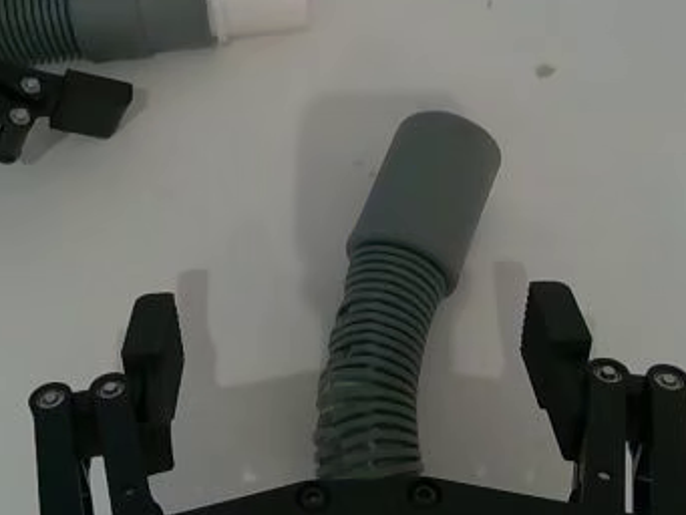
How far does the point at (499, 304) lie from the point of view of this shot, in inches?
about 7.2 in
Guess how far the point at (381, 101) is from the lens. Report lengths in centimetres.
about 20.5 cm
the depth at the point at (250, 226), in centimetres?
about 19.3 cm
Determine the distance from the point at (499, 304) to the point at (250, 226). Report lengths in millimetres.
about 62 mm
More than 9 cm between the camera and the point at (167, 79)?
yes
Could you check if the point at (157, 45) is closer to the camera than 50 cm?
yes
